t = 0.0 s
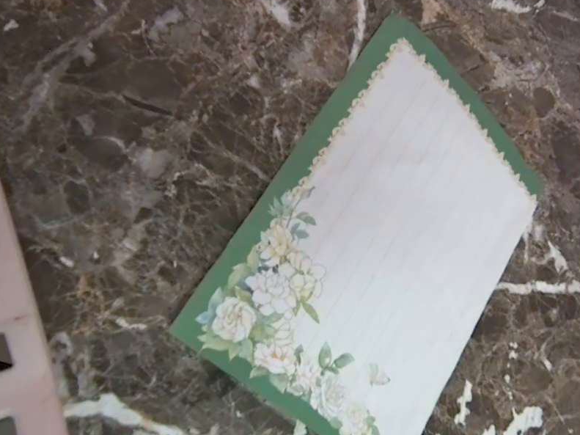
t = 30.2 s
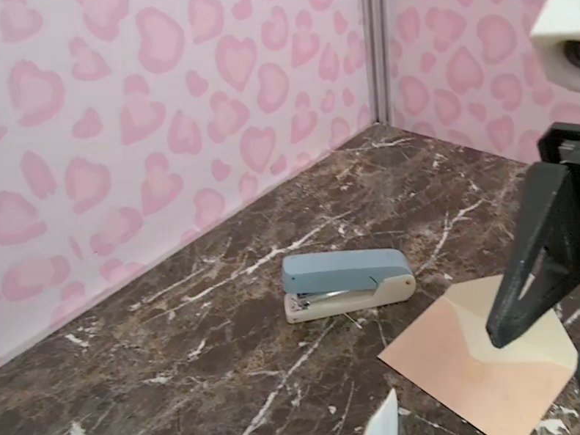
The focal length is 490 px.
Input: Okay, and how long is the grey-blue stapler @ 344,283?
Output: 0.148 metres or so.
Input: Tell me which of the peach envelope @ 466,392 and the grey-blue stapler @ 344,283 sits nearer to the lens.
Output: The peach envelope is nearer the lens.
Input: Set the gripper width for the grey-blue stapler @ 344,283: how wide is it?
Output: 0.068 metres
